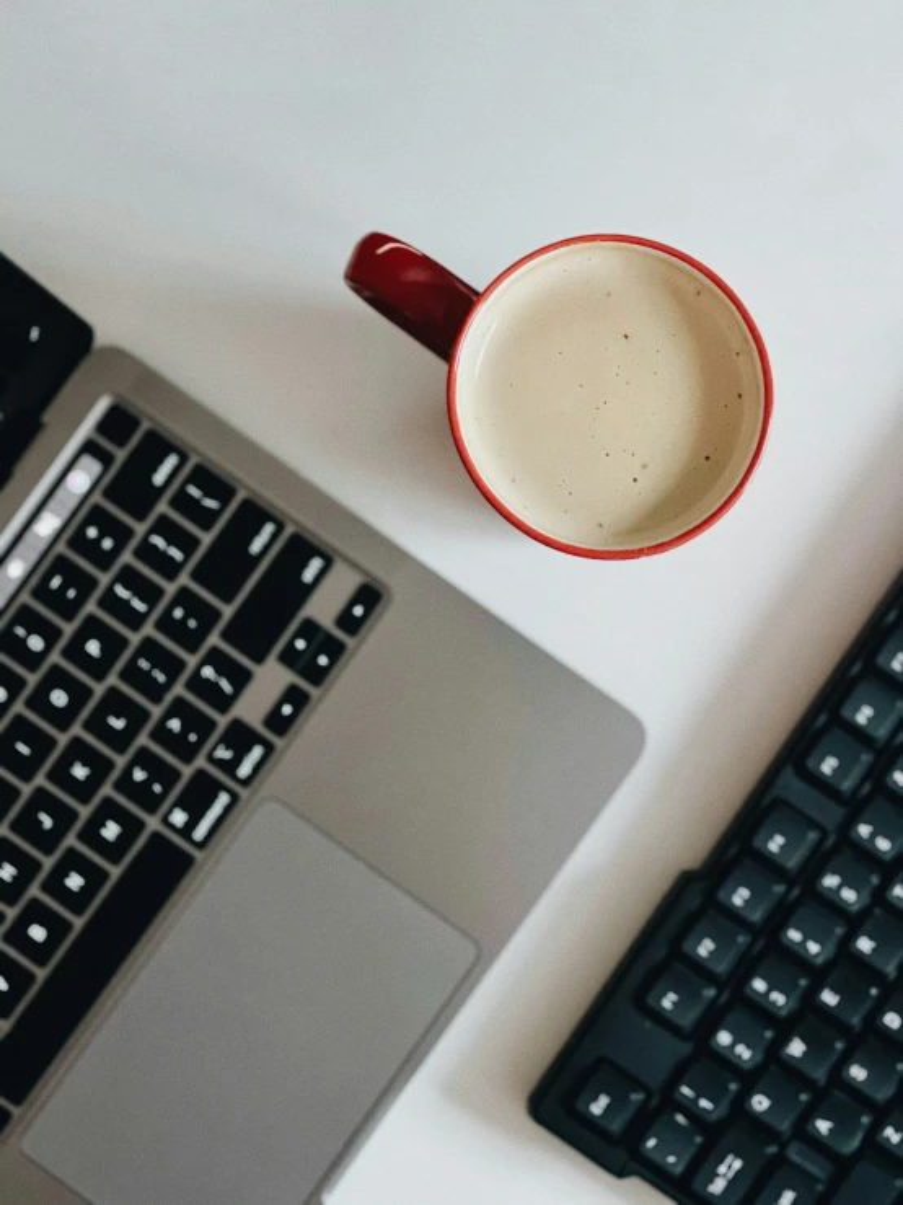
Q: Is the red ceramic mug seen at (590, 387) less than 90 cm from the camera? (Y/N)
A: Y
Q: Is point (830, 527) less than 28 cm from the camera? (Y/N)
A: N
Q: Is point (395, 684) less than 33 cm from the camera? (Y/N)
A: N
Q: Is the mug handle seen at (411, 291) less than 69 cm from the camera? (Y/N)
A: Y
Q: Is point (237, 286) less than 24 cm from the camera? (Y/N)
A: N
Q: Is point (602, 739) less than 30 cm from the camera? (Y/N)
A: N
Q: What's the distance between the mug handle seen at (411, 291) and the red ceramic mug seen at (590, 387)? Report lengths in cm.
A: 5.4
